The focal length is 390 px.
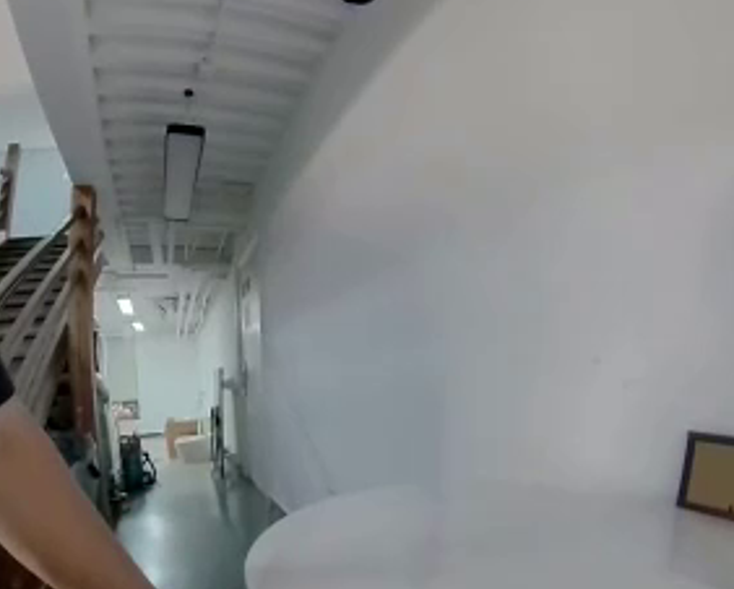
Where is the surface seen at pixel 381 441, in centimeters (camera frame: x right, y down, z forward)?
(5.6, 52.2, 134.7)

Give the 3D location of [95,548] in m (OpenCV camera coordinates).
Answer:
(-0.226, 0.191, 0.231)

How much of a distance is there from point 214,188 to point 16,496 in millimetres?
3738

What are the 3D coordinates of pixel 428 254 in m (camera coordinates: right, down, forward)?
(0.180, -0.122, 1.211)

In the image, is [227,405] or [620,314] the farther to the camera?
[227,405]

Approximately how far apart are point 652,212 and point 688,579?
1.884 feet

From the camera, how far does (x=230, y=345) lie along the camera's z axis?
4.128 m

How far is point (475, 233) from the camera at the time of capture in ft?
3.393

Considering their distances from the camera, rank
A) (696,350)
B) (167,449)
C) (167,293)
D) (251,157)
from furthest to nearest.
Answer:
(167,293), (167,449), (251,157), (696,350)

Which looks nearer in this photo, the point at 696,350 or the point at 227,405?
the point at 696,350

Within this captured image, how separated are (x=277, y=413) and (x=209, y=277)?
7.364ft

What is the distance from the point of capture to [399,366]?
4.246 feet

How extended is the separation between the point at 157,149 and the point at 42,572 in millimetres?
3266

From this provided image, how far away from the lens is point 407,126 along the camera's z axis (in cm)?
138.5

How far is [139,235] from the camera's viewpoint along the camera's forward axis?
13.261 ft

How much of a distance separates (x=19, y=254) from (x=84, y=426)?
8.862 feet

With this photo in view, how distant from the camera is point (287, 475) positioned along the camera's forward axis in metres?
2.334

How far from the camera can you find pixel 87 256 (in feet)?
8.508

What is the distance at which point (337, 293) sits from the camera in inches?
71.62

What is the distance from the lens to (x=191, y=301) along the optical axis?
4187mm

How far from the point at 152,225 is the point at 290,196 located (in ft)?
7.011

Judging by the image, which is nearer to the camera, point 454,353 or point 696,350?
point 696,350

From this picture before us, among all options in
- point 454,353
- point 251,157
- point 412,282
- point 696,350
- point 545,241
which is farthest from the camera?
point 251,157
